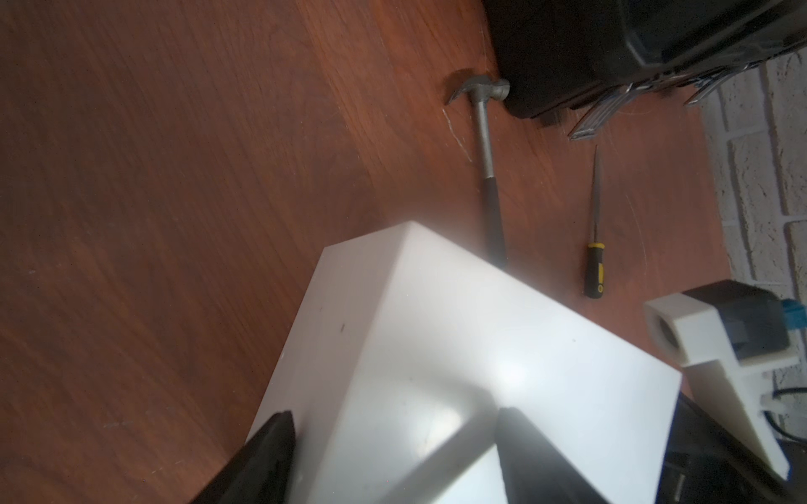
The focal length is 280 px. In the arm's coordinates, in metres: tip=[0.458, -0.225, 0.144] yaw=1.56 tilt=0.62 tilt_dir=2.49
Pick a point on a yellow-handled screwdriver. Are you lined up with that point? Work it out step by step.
Yellow-handled screwdriver: at (594, 271)
Spot straight below the gripper: (398, 416)
Error right in the picture ≈ 0.302 m
Error up in the picture ≈ 0.037 m
Picture right, in the arm's axes = (cos(yaw), sin(yaw)) = (cos(1.56), sin(1.56)) = (0.011, 1.000)
Picture up, in the arm's axes = (-sin(yaw), cos(yaw)) = (-1.000, 0.011)
Move = error right × picture right + error up × picture up = 0.302 × (0.011, 1.000) + 0.037 × (-1.000, 0.011) = (-0.034, 0.302) m
Target = tip + move = (0.458, -0.225) + (-0.034, 0.302) = (0.424, 0.077) m
Distance to move = √((-0.034)² + 0.302²) = 0.304 m
Lined up (within 0.02 m)? 0.304 ≥ 0.02, so no
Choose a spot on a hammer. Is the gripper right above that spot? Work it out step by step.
Hammer: at (487, 166)
Spot straight below the gripper: (398, 416)
Error right in the picture ≈ 0.147 m
Error up in the picture ≈ 0.134 m
Picture right, in the arm's axes = (cos(yaw), sin(yaw)) = (cos(1.56), sin(1.56)) = (0.011, 1.000)
Picture up, in the arm's axes = (-sin(yaw), cos(yaw)) = (-1.000, 0.011)
Move = error right × picture right + error up × picture up = 0.147 × (0.011, 1.000) + 0.134 × (-1.000, 0.011) = (-0.132, 0.148) m
Target = tip + move = (0.458, -0.225) + (-0.132, 0.148) = (0.326, -0.077) m
Distance to move = √((-0.132)² + 0.148²) = 0.198 m
Lined up (within 0.02 m)? 0.198 ≥ 0.02, so no
